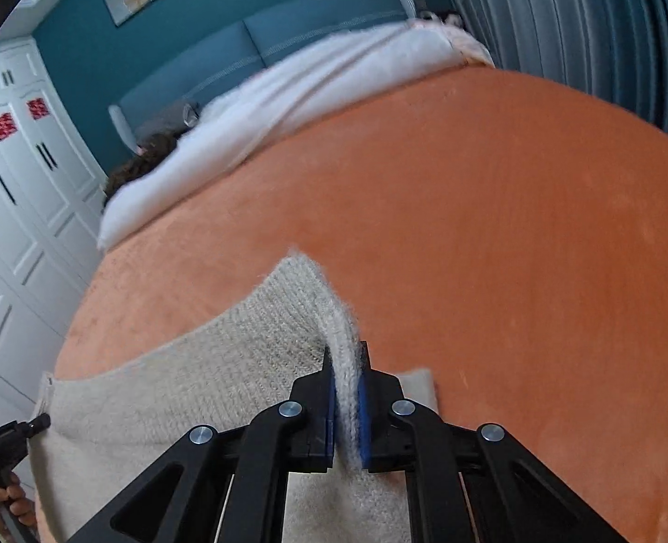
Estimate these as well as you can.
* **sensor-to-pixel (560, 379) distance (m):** 0.146
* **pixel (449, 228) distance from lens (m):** 0.299
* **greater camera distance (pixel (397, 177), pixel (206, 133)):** pixel (206, 133)
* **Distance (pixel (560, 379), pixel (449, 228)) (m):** 0.198
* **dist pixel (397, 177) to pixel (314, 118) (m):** 0.537
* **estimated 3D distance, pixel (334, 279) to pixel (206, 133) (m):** 0.767
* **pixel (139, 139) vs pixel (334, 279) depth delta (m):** 0.842
